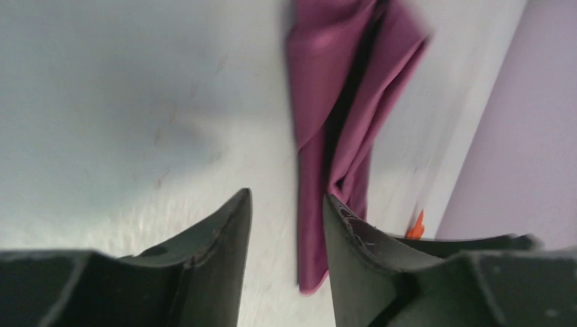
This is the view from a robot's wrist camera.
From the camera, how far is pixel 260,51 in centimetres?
15.4
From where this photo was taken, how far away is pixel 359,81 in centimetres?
19.5
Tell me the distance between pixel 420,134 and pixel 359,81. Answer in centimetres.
24.0
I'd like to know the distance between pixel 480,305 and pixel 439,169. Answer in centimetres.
57.7
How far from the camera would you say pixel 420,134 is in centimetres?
39.6
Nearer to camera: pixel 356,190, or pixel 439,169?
pixel 356,190
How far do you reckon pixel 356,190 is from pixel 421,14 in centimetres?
18.1
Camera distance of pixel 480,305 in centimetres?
3.5
